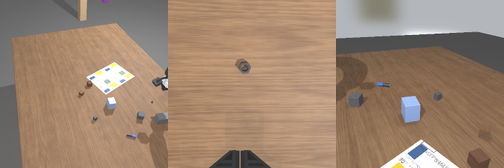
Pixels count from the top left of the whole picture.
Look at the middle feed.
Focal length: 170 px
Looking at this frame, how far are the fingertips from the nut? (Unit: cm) 11.9 centimeters
